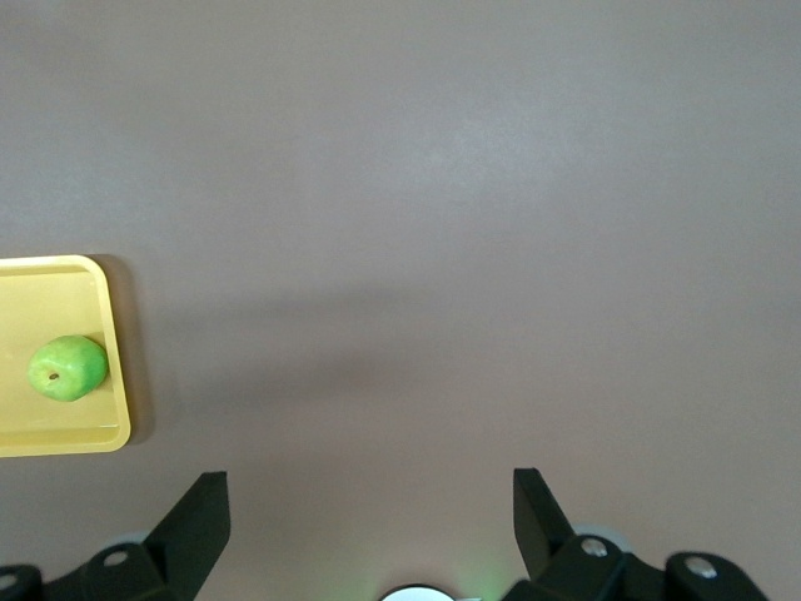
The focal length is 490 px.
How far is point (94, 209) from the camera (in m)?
0.61
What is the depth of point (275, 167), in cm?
60.1
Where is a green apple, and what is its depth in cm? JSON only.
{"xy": [68, 368], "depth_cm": 57.9}
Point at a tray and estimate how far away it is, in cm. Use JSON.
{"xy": [54, 297], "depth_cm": 63.0}
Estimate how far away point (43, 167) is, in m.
0.60
